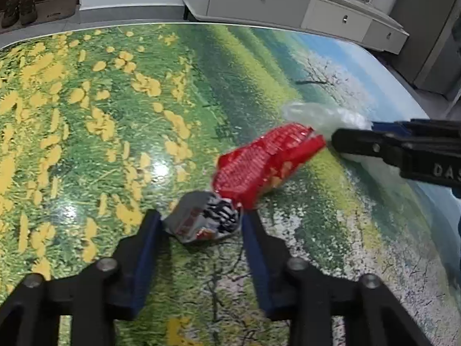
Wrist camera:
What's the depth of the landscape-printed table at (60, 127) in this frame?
16.0 cm.
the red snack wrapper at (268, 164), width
3.0 cm.
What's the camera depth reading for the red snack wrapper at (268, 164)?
13.5 cm.
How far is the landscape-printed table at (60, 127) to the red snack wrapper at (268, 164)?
14.0 cm.
